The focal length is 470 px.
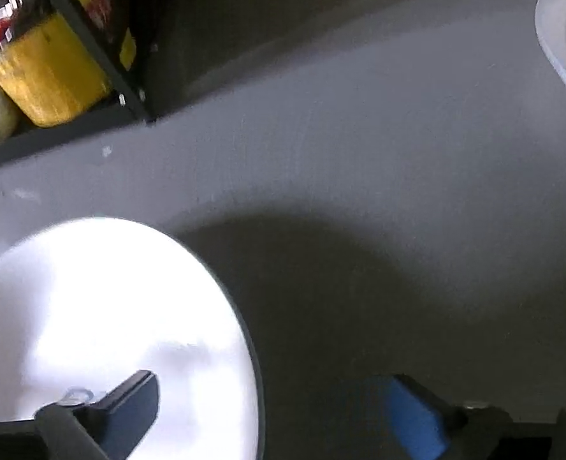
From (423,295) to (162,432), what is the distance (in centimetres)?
14.2

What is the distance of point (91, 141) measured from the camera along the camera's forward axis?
0.32m

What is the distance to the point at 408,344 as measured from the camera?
20.8 centimetres

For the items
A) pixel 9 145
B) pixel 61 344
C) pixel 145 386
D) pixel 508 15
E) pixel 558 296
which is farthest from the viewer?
pixel 9 145

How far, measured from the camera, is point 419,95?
0.893 feet

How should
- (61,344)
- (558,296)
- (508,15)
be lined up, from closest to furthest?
(558,296) < (61,344) < (508,15)

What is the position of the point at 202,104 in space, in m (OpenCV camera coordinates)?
(-0.054, -0.085, 0.310)

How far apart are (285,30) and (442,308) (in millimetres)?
228

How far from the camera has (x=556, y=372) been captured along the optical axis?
0.18 metres

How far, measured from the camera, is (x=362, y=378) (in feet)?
0.67

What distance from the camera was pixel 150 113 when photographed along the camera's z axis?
0.31 m

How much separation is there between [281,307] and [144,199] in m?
0.12

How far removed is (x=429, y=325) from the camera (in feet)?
0.69

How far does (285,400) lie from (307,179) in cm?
11.9

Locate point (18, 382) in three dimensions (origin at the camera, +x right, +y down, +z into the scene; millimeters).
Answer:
(-154, 86, 235)

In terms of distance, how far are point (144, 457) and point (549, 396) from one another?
194 millimetres

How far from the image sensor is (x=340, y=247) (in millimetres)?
238

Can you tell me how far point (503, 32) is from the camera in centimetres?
28.3

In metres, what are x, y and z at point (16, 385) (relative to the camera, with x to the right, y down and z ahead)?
(-0.155, 0.088, 0.234)

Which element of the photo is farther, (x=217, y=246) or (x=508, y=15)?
(x=508, y=15)

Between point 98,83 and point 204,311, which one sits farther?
point 98,83

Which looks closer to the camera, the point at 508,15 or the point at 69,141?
the point at 508,15

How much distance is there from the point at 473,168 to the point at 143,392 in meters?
0.20
